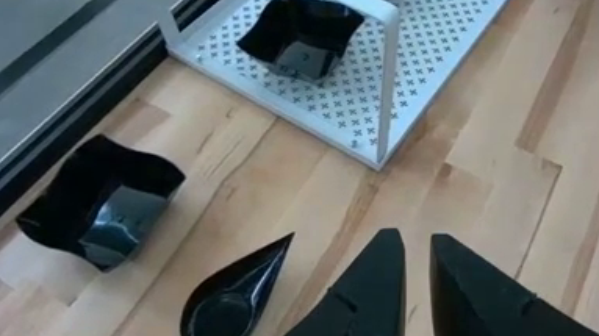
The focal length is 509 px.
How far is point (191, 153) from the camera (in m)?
0.412
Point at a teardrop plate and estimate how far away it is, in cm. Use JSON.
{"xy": [235, 296], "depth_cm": 33.9}
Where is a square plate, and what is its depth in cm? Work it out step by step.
Location: (100, 200)
Edge pixels: (66, 251), (132, 150)
Size in the image = √((132 − 66)² + (251 − 150)²) = 121 px
Actual size ≈ 8.2 cm
Depth = focal length × actual size ÷ size in the image = 509 × 8.2 ÷ 121 = 34.5 cm
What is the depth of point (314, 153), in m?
0.415
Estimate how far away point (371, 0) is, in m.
0.285
